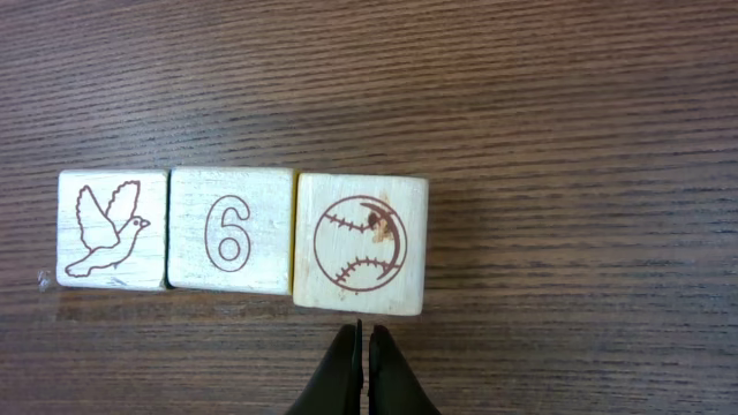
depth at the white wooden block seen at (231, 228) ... 3.4 inches
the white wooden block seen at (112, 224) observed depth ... 3.6 inches
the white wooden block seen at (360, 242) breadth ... 1.1 inches
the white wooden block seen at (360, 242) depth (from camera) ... 3.2 inches
